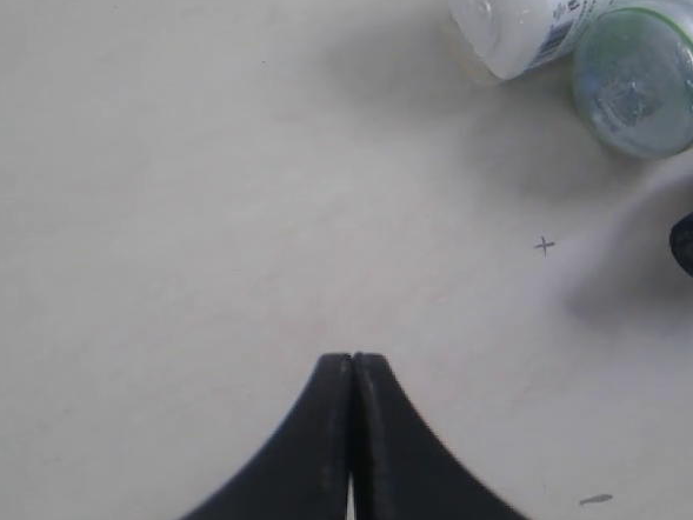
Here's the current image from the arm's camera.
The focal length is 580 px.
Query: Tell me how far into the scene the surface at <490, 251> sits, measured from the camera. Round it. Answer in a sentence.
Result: By my estimate, the surface at <490, 251> is 10 inches from the camera.
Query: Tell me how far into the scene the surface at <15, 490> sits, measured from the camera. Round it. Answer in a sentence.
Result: By my estimate, the surface at <15, 490> is 8 inches from the camera.
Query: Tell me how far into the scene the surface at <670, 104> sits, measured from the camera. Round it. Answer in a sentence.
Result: By my estimate, the surface at <670, 104> is 9 inches from the camera.
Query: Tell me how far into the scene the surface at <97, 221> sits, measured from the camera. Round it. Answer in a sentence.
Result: By my estimate, the surface at <97, 221> is 10 inches from the camera.
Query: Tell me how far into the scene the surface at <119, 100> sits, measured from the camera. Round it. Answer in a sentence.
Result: By my estimate, the surface at <119, 100> is 11 inches from the camera.
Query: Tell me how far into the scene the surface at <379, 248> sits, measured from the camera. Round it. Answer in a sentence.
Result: By my estimate, the surface at <379, 248> is 10 inches from the camera.
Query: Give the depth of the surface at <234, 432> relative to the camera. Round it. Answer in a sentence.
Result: The distance between the lens and the surface at <234, 432> is 9 inches.
